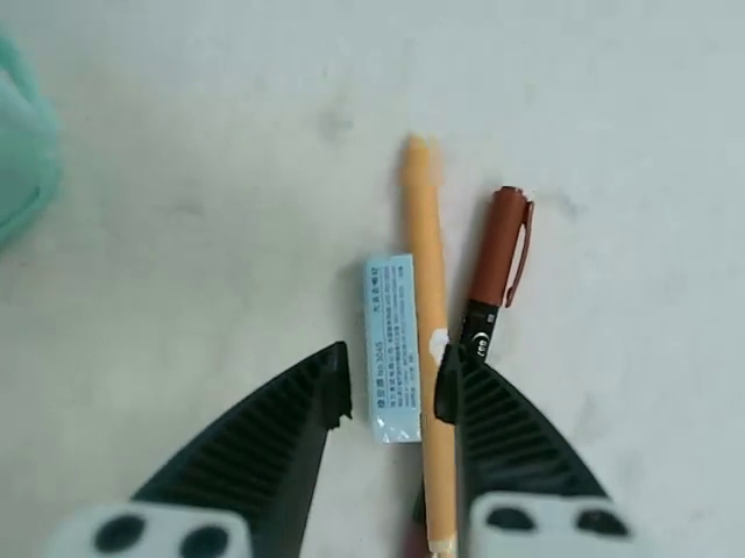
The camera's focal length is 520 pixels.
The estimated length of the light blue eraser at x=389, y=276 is 0.062 m.
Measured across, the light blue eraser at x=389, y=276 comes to 0.017 m.
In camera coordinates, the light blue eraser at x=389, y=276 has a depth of 0.181 m.
